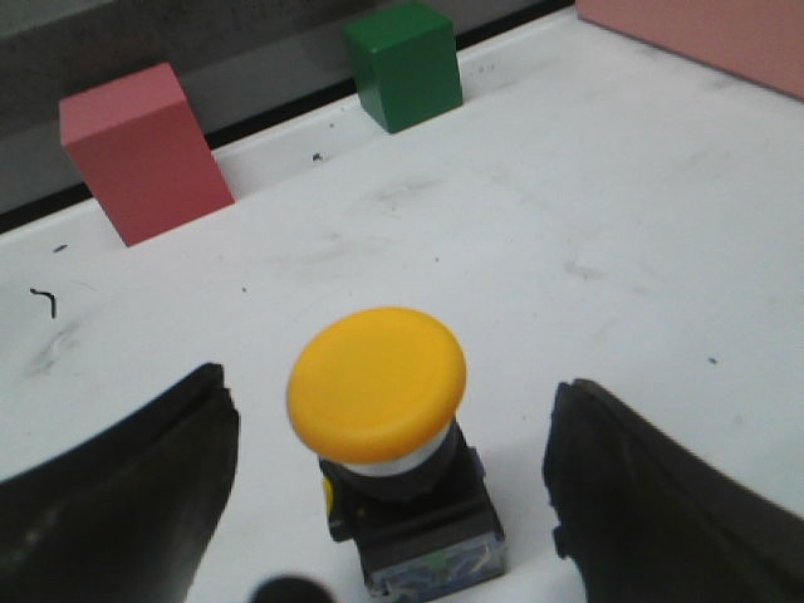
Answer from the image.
After mirroring the image left-to-right, which would appear higher, the green cube at <400, 47> or the yellow cap at <374, 388>?
1. the green cube
2. the yellow cap
Answer:
1. the green cube
Project the centers of the yellow cap at <374, 388> and the red cube at <132, 137> onto the image's horizontal axis. Which end of the resulting interval, right or left, comes from the red cube at <132, 137>?
1. right
2. left
Answer:
2. left
If you index the photo as a matrix with rows counted from the top, does the yellow cap at <374, 388> sit in a later row than the green cube at <400, 47>?
1. no
2. yes
Answer:
2. yes
A bar sliding in from the left side of the image would reach which one last, the red cube at <132, 137> or the yellow cap at <374, 388>?
1. the red cube
2. the yellow cap
Answer:
2. the yellow cap
If the lens is focused on the yellow cap at <374, 388>, should I tell the photographer to turn the focus farther or nearer to sharpen the red cube at <132, 137>?
1. farther
2. nearer
Answer:
1. farther
